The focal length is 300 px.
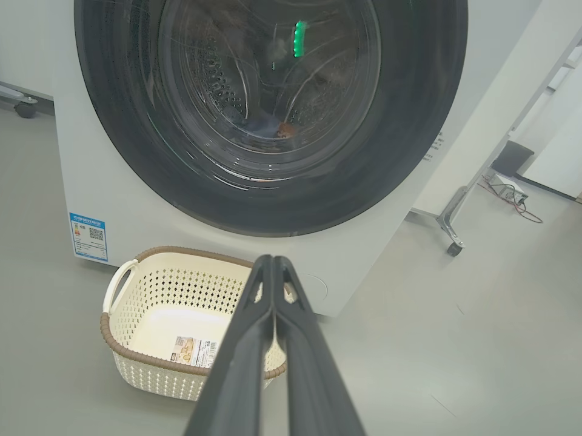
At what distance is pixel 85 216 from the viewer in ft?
1.575

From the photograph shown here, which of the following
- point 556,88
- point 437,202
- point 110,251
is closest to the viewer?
point 110,251

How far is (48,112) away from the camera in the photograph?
874 mm

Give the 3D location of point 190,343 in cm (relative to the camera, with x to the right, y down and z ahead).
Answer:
(-17.6, 22.0, 51.1)

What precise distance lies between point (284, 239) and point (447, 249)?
81.8cm

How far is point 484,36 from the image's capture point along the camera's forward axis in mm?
351

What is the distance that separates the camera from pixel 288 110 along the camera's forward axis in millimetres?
416

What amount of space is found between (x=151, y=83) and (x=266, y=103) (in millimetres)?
156

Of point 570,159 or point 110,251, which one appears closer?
point 110,251

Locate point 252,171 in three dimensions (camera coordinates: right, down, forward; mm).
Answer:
(-59, -72, 449)

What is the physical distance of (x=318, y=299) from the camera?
61.6 centimetres

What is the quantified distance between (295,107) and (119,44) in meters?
0.238

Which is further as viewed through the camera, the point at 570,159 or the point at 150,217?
the point at 570,159

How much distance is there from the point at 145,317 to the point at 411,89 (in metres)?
0.533

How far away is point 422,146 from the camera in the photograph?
388mm

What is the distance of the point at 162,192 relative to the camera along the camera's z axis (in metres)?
0.443

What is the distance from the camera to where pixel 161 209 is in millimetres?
481

